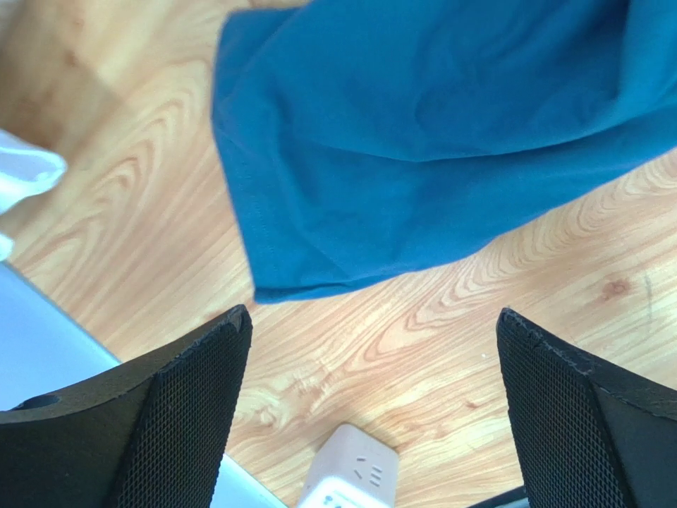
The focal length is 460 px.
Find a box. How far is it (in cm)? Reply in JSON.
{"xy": [352, 475], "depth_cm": 32.3}
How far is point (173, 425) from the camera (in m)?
0.092
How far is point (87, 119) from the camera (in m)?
0.294
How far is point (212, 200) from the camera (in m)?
0.303
